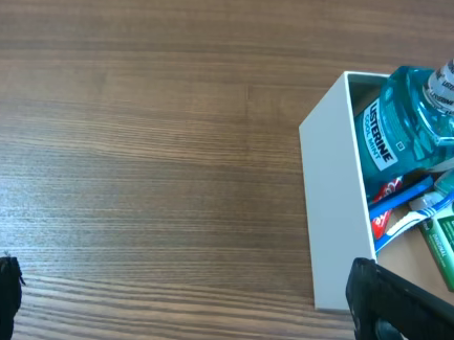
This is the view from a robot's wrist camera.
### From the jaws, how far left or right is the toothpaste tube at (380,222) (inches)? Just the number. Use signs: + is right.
+7.1

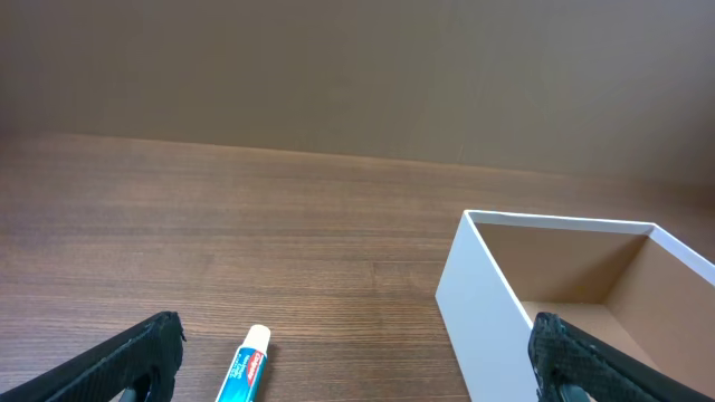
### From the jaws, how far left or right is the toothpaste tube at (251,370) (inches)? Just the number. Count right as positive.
-2.8

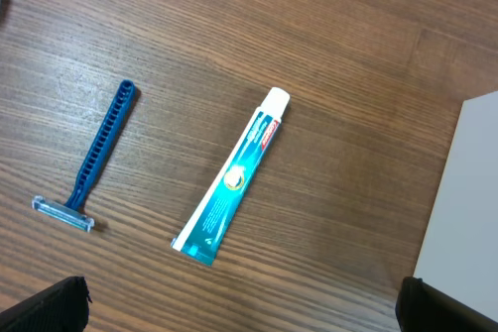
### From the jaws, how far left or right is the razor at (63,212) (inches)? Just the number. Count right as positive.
-5.0

